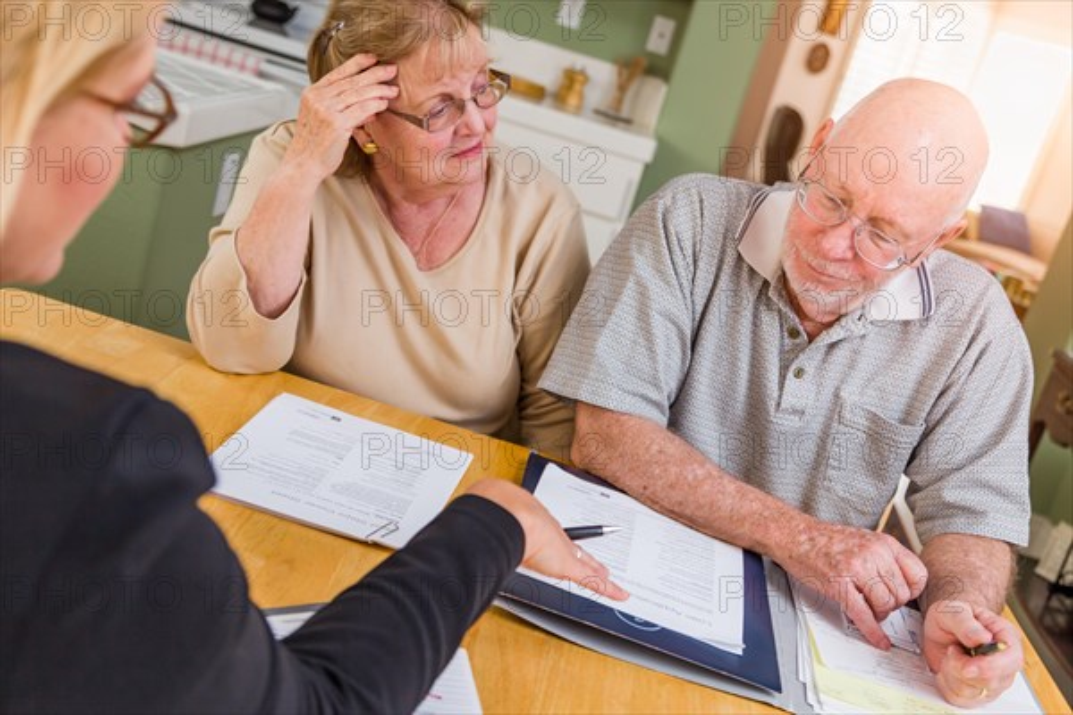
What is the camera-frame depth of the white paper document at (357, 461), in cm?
125.5
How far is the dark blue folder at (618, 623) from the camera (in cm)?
109.5
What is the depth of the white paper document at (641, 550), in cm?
124.6
